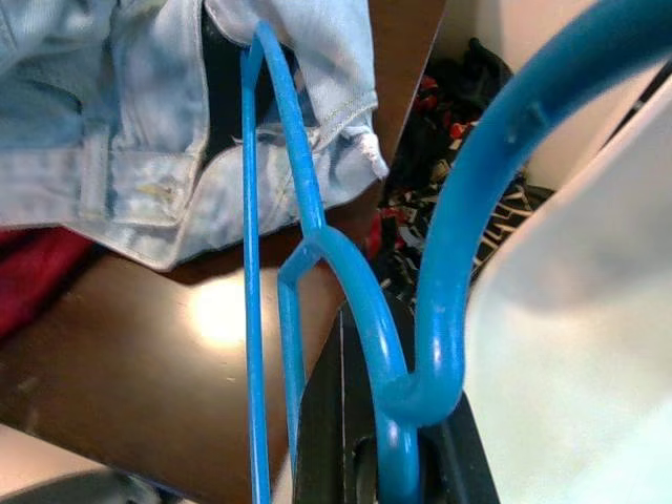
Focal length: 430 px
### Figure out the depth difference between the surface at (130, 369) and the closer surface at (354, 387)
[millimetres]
Relative to the surface at (354, 387), the surface at (130, 369) is further back by 165 millimeters.

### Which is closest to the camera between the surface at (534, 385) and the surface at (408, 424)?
Comparing the surface at (534, 385) and the surface at (408, 424), the smaller distance from the camera belongs to the surface at (408, 424).

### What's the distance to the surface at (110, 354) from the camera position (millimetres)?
The distance between the camera and the surface at (110, 354) comes out to 238 millimeters.

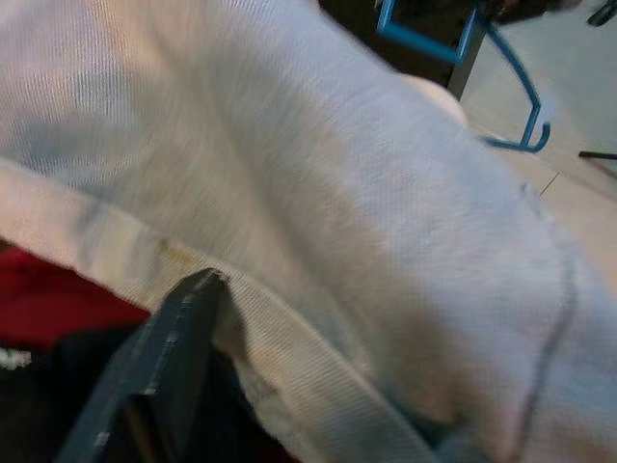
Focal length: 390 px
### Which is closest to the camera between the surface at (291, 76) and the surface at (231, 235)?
Comparing the surface at (291, 76) and the surface at (231, 235), the smaller distance from the camera belongs to the surface at (291, 76).

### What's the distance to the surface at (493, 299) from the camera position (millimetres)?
The distance between the camera and the surface at (493, 299) comes out to 69 millimeters.

